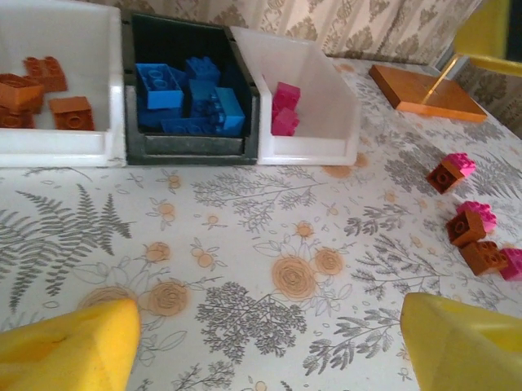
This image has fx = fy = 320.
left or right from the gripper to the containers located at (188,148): Left
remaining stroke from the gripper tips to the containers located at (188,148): 207mm
